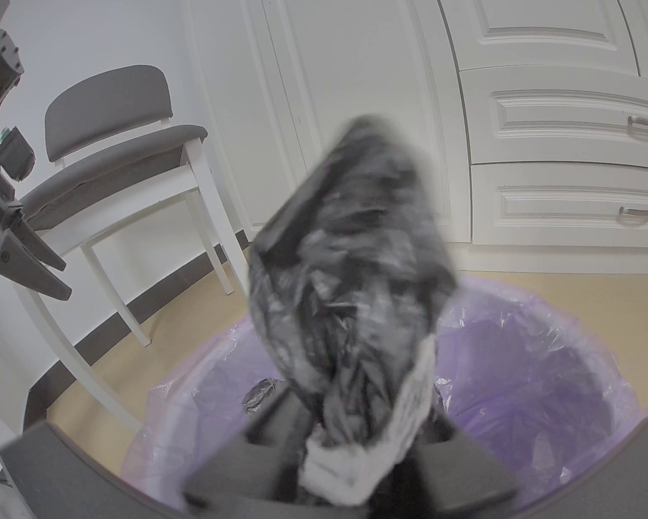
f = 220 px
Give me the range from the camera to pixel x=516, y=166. Around 30 centimeters.
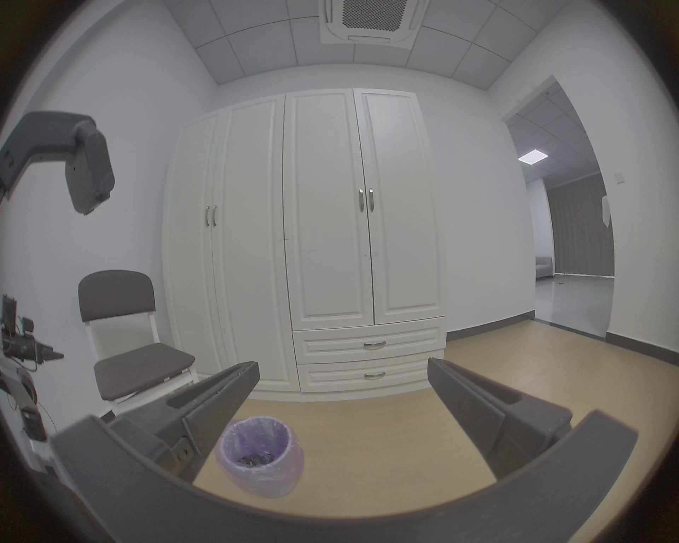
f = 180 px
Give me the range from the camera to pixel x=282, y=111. Around 79 centimeters.
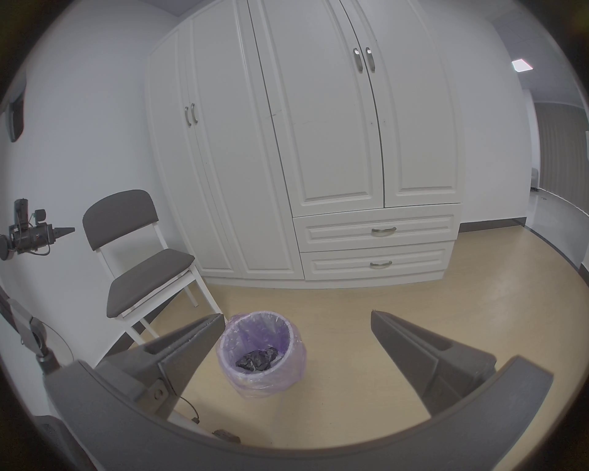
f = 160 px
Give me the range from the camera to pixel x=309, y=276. Around 84 centimeters.
